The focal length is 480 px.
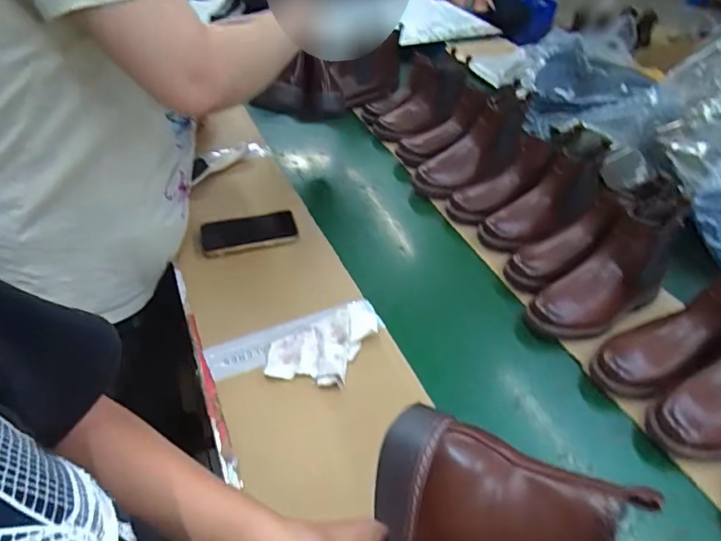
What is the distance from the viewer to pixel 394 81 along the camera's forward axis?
3.979ft

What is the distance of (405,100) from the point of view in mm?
1128

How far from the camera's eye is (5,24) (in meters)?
0.496

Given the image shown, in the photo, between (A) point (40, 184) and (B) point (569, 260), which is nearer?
(A) point (40, 184)

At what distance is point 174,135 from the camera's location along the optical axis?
26.25 inches

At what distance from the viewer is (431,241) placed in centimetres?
95.3

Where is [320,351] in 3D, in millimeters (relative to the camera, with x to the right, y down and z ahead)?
(-54, 109, 643)

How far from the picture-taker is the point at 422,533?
1.057ft

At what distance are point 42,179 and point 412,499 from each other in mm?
548

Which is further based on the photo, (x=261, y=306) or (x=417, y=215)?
(x=417, y=215)

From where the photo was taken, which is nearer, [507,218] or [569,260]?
[569,260]

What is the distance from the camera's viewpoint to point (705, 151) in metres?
0.877

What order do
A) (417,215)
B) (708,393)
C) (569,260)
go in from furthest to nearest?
(417,215), (569,260), (708,393)

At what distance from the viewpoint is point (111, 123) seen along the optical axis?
569 millimetres

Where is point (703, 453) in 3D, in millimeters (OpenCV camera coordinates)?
(419, 223, 583)

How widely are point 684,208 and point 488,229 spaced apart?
0.300 meters

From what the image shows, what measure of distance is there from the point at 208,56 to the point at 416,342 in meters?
0.588

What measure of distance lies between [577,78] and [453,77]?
323 millimetres

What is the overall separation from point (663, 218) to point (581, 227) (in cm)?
12.2

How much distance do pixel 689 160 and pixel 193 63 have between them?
886 mm

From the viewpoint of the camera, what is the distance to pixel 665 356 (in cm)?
65.6

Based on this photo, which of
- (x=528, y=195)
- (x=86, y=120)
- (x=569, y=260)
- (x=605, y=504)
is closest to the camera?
(x=605, y=504)

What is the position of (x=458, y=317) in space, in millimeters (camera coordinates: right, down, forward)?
(172, 82, 837)
